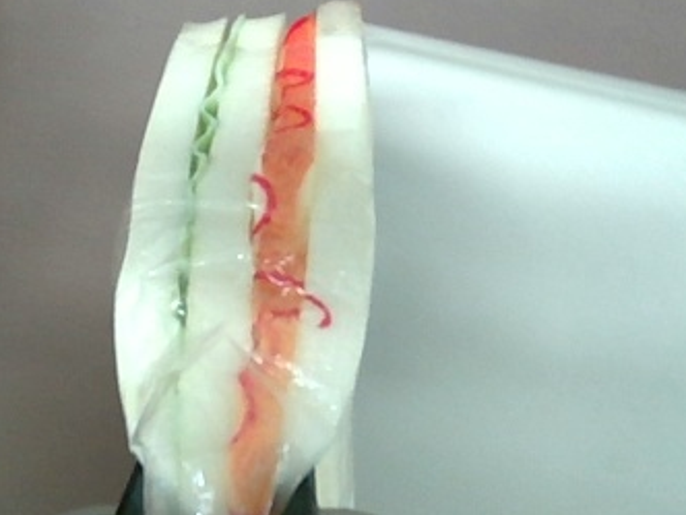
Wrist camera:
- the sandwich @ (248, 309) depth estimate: 5 inches.
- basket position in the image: Basket not found.
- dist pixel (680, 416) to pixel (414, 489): 5 inches.
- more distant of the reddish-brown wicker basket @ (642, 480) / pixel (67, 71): Not in this picture.
